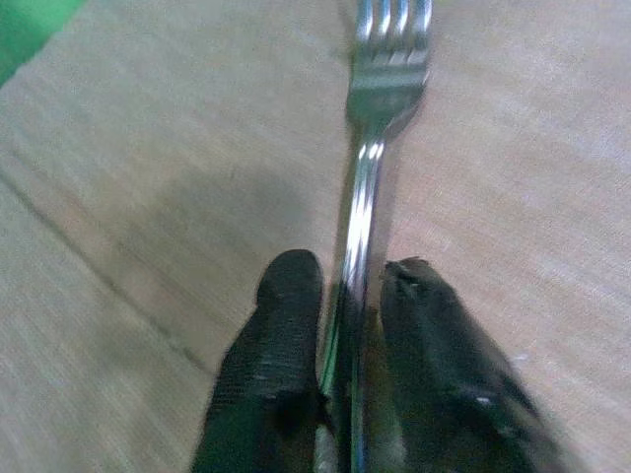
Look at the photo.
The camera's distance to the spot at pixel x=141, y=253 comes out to 15 centimeters.
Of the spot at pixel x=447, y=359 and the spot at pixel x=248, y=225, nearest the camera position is the spot at pixel x=447, y=359.
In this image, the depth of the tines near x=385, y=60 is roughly 13 centimeters.
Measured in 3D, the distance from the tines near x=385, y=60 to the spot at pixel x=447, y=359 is 10 centimeters.
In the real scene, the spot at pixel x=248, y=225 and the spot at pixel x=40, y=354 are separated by 9 centimeters, point to point.
